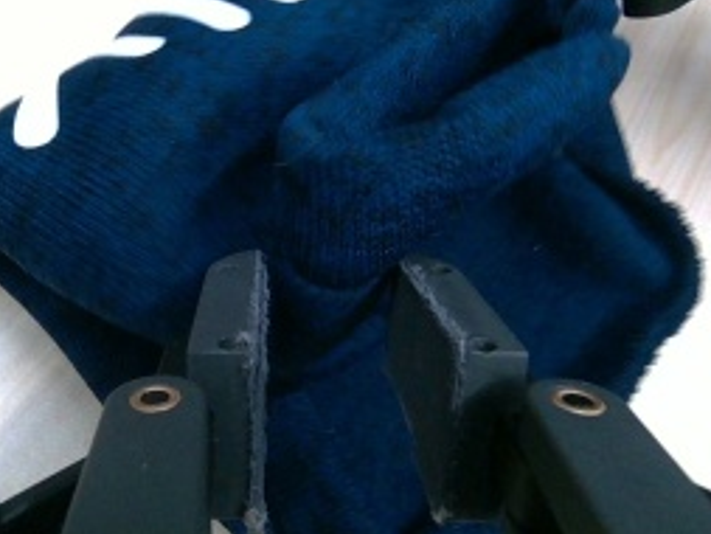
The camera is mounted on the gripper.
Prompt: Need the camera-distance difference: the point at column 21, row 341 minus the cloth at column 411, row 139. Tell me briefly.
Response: Roughly 44 mm farther from the camera.

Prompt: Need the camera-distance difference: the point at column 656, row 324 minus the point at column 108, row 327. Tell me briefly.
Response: Roughly 83 mm farther from the camera.

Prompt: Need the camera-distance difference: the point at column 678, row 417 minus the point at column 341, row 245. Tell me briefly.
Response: Roughly 102 mm farther from the camera.

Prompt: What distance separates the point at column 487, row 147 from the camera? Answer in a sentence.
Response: I'd say 114 mm.

